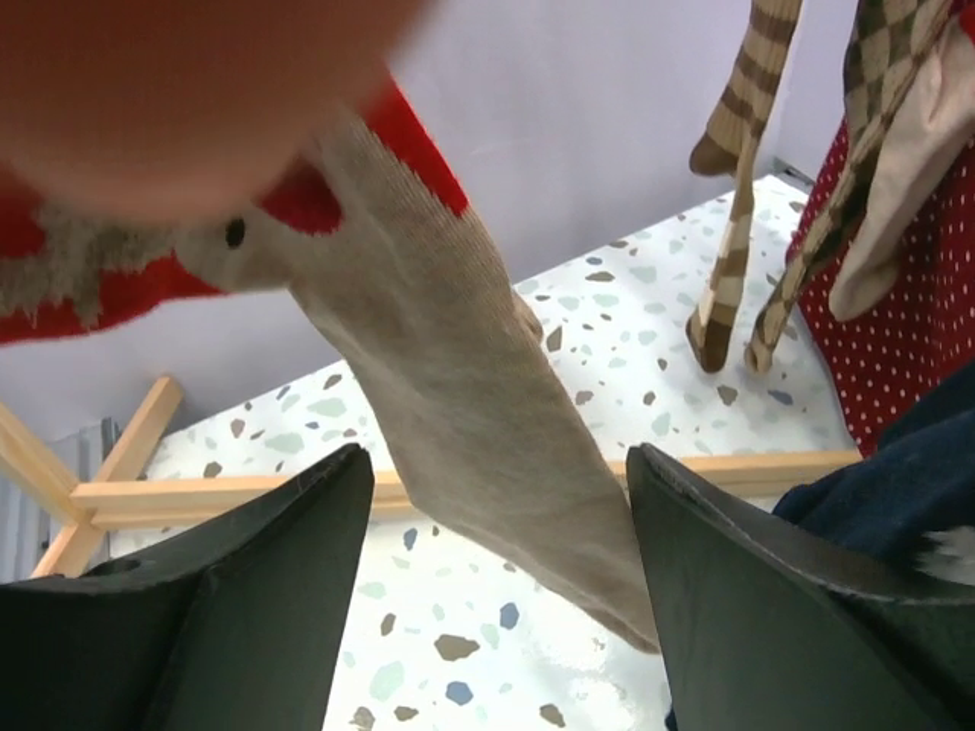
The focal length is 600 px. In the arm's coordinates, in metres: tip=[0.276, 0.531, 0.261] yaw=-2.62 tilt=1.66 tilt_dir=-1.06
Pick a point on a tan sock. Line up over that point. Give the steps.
Tan sock: pixel (459, 366)
Spot straight below the gripper: (493, 446)
Gap right in the picture ≈ -0.004 m
Gap up in the picture ≈ 0.001 m
Picture right, in the arm's axes = (cos(yaw), sin(yaw)) = (cos(-2.62), sin(-2.62)) = (-0.867, -0.498)
Picture up, in the arm's axes = (-sin(yaw), cos(yaw)) = (0.498, -0.867)
Move = gap right * picture right + gap up * picture up = -0.004 * (-0.867, -0.498) + 0.001 * (0.498, -0.867) = (0.004, 0.001) m
Target = tip + move = (0.276, 0.531) + (0.004, 0.001) = (0.280, 0.532) m
Length of the move = sqrt(0.004^2 + 0.001^2) = 0.004 m
Lined up before moving (within 0.02 m)? 0.004 < 0.02, so yes
